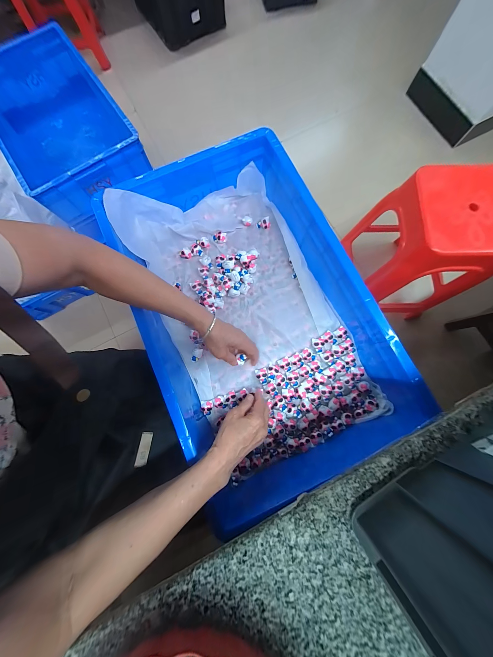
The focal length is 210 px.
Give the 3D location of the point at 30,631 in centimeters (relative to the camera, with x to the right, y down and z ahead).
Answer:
(-18.1, 25.4, 17.7)

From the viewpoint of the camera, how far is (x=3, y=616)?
17.5 cm

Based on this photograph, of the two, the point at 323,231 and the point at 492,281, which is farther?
the point at 492,281

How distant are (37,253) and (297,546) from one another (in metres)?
0.419

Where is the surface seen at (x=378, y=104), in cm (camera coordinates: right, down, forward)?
(82.2, -140.2, 131.5)

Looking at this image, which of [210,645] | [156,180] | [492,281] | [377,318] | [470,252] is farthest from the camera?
[492,281]

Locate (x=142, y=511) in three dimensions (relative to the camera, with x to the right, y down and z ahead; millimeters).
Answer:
(-129, 229, 263)

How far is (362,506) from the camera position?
0.211 m

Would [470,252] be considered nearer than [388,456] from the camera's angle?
No

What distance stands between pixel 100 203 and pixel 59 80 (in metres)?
1.089

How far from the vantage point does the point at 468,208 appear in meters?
0.561

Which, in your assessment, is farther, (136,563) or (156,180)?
(156,180)

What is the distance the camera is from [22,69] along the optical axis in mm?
883

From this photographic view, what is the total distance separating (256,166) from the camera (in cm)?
49.7

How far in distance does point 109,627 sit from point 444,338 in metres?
1.323

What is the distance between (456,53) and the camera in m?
0.979

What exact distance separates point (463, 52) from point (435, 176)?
104.3 centimetres

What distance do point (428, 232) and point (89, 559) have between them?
35.47 inches

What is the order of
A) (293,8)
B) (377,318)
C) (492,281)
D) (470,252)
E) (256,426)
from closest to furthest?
(256,426)
(377,318)
(470,252)
(492,281)
(293,8)

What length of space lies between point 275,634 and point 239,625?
0.114ft

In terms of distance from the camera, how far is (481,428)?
0.754ft

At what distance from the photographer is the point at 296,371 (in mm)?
458

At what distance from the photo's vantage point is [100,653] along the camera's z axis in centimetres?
19.9
